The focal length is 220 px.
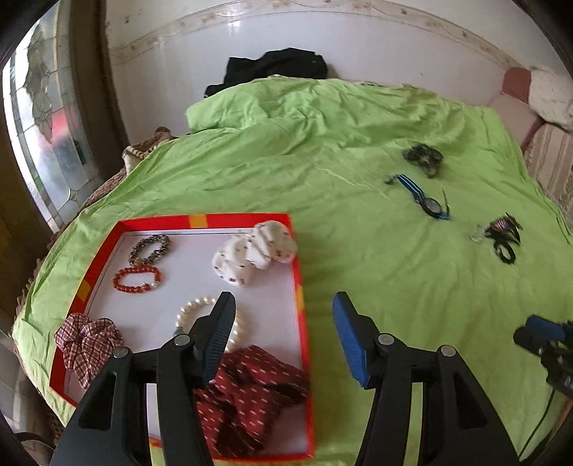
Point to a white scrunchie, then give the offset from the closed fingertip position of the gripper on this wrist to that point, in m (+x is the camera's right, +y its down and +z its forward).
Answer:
(254, 251), offset (-0.028, -0.025, 0.072)

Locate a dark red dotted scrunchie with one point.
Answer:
(247, 387)

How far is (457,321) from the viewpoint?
7.05 inches

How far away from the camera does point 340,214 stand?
324mm

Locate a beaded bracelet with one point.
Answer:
(149, 247)

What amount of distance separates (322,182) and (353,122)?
23.7cm

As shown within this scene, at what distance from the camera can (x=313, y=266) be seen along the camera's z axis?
253mm

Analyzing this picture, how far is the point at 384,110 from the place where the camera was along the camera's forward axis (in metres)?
0.466

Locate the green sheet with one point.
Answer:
(322,186)

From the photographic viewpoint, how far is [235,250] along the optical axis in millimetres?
206

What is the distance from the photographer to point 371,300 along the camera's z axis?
0.214 m

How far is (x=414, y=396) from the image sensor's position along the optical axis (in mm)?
130

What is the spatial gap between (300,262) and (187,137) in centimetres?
48.8

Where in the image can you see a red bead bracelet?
(137,280)

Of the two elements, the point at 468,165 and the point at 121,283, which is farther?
the point at 468,165

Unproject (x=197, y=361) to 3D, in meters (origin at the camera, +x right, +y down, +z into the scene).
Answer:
(-0.031, 0.044, 0.066)

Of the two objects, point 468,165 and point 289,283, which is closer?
point 289,283

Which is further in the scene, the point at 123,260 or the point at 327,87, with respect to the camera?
the point at 327,87

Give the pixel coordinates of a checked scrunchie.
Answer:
[86,340]

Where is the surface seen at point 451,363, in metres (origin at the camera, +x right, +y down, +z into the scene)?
(0.060, 0.044, 0.053)

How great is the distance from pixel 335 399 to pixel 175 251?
0.246 metres

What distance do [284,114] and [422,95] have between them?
0.420 m

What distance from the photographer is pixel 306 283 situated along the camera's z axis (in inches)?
9.32
